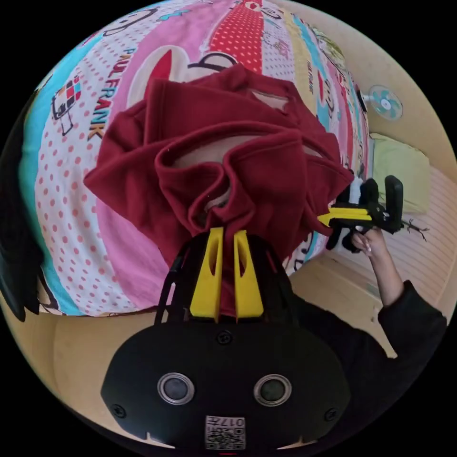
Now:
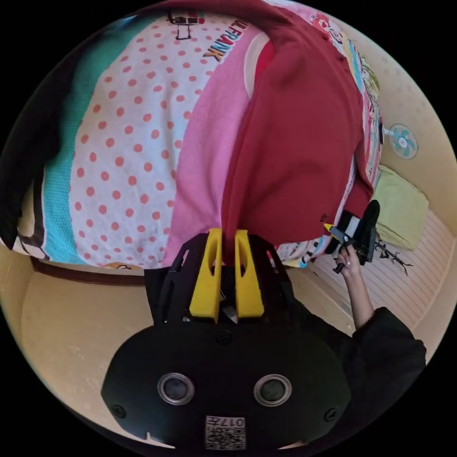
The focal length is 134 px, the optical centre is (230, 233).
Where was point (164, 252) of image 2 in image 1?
[133, 302]
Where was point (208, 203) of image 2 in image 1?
[146, 264]
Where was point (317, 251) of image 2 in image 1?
[312, 252]
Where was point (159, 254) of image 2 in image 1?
[131, 303]
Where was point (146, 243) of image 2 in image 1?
[118, 299]
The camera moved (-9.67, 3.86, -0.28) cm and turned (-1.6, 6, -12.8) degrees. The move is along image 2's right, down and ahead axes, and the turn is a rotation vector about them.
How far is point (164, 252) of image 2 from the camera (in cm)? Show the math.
Same point in image 1: (133, 302)
Lens distortion: too large to triangulate
Estimated depth ~ 13.4 cm
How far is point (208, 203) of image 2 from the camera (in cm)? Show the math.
Same point in image 1: (146, 264)
Lens distortion: too large to triangulate
Estimated depth ~ 13.0 cm
